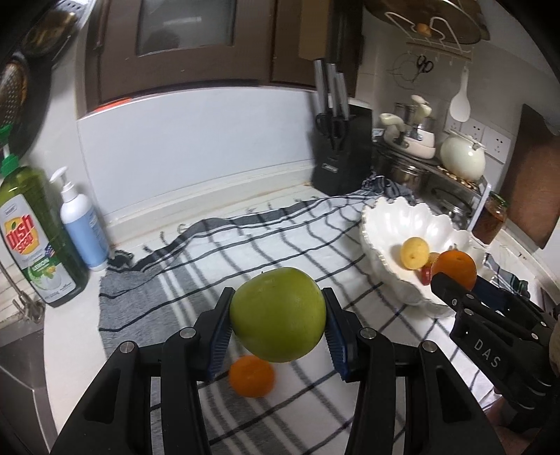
From the viewpoint of this shot, is the spot at pixel (96,240) under 16 inches away?
A) No B) Yes
Answer: B) Yes
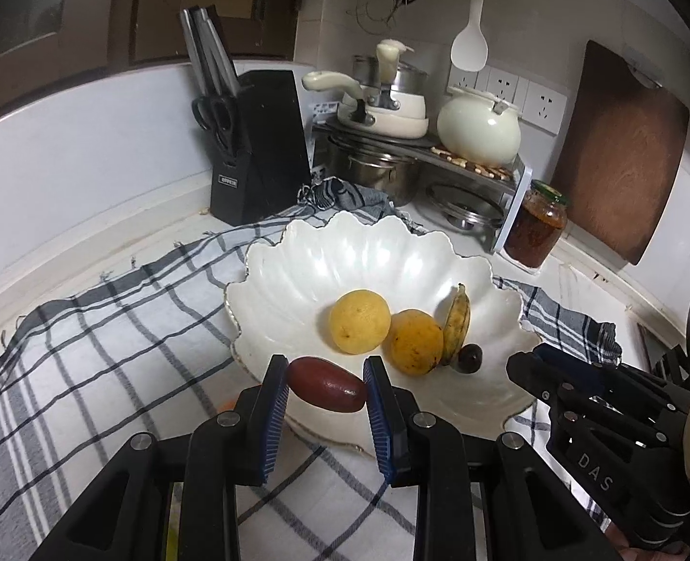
From the viewpoint of this shot, is the spot at pixel (333,348) under 8.4 inches away?
A) Yes B) No
Answer: B) No
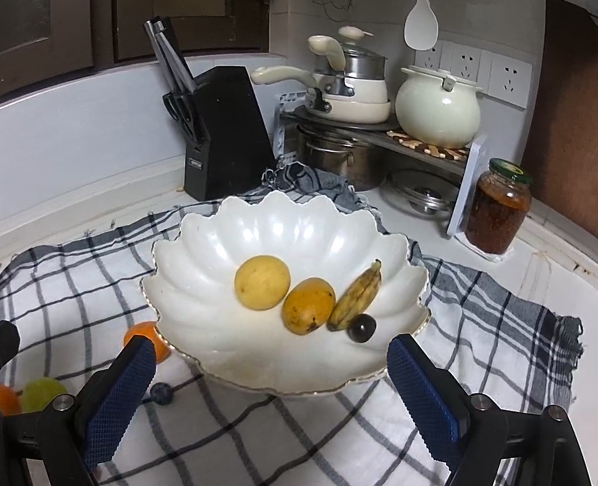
From the viewpoint of this shot, is the spot at pixel (362,177) under 10 inches away?
A) Yes B) No
Answer: B) No
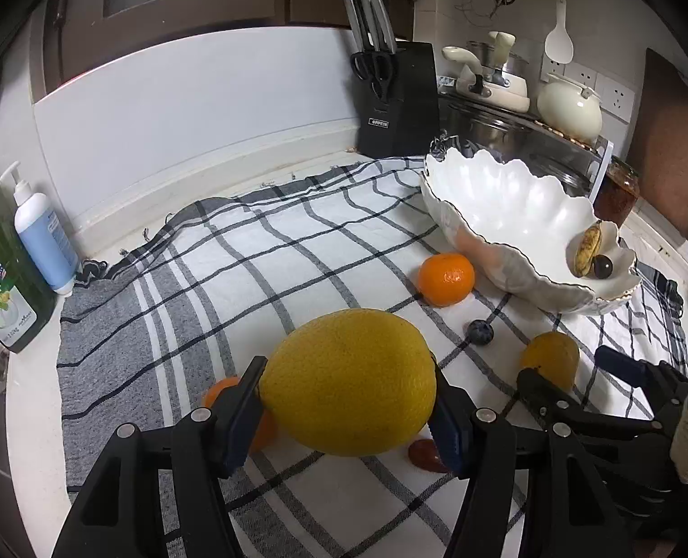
From the viewpoint of this shot, is the spot at pixel (516,154) under 10 inches away?
A) Yes B) No
Answer: B) No
